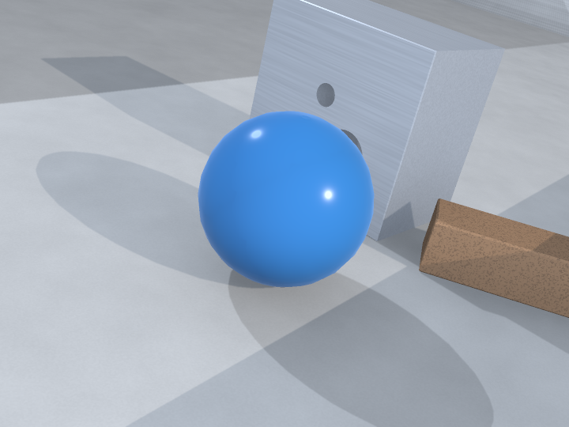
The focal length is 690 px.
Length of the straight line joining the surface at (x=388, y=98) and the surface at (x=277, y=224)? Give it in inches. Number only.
4.0

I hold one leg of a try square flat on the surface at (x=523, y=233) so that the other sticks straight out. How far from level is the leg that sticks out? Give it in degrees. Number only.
90

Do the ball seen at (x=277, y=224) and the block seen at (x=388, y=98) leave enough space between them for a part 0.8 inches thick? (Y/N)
Y

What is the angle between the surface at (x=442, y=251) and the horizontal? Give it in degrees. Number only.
90

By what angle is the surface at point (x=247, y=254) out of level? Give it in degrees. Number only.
75

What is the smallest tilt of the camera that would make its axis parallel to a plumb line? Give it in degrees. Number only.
64

